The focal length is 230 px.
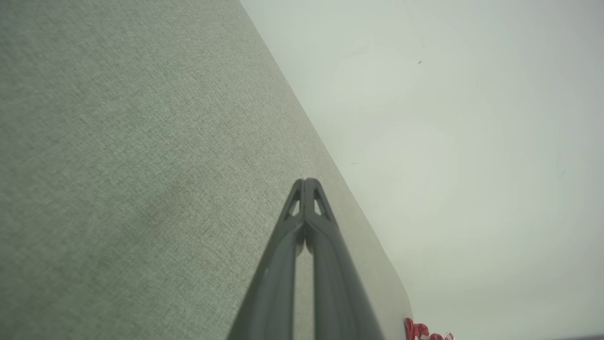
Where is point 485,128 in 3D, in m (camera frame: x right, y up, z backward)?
(0.470, 0.133, -0.573)

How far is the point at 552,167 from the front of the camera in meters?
0.575

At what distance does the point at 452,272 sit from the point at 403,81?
0.731 meters

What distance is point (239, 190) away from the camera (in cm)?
21.4

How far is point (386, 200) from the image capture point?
729 mm

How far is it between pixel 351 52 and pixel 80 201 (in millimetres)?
568

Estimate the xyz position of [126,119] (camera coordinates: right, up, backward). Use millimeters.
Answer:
(-117, 41, -149)

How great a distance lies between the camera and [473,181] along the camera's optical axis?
65.1 centimetres

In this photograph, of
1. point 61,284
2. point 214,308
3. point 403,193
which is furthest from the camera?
point 403,193

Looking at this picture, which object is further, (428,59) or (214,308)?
(428,59)

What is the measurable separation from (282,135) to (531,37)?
0.543 metres

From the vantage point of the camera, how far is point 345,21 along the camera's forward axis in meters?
0.501

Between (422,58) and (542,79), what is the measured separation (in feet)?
0.832

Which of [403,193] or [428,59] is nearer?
[428,59]

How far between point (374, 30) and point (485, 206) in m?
0.603

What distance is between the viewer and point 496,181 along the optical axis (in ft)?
2.096

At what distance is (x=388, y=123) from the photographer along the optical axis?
0.605 meters

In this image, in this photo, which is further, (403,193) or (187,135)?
(403,193)

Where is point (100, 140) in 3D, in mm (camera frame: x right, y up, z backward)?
(-120, 24, -133)

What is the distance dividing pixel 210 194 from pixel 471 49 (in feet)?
2.038

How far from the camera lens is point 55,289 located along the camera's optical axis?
0.100m

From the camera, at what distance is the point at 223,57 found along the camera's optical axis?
0.932 ft

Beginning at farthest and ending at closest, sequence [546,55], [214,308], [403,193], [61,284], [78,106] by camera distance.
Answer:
1. [403,193]
2. [546,55]
3. [214,308]
4. [78,106]
5. [61,284]
